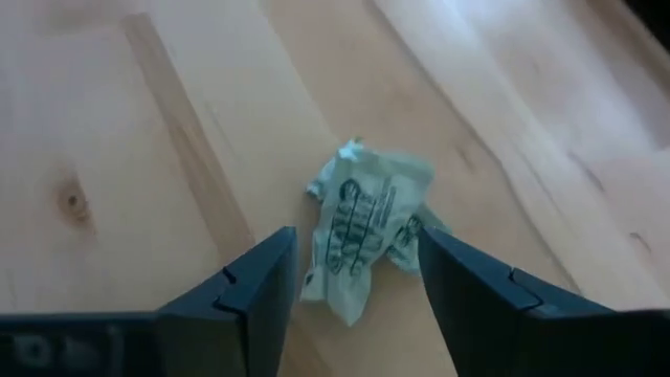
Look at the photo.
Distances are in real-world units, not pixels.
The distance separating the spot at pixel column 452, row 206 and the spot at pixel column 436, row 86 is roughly 2 inches.
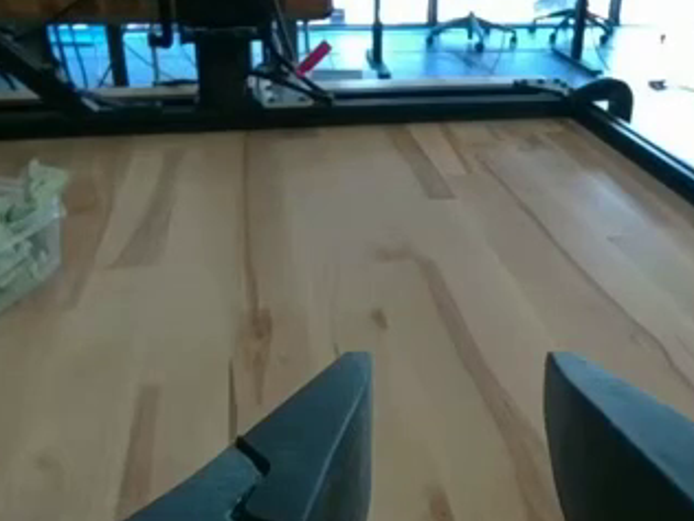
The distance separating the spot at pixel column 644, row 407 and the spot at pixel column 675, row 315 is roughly 14 inches.
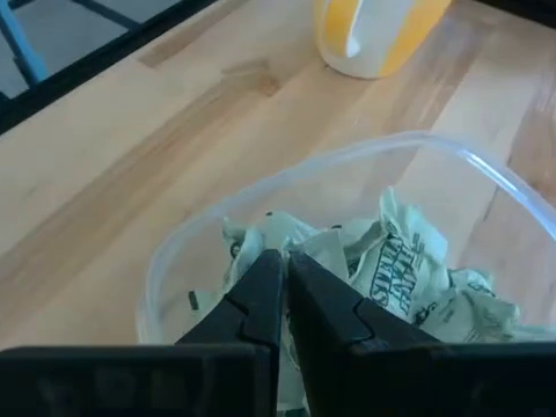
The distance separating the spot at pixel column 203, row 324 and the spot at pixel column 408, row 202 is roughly 6 inches.
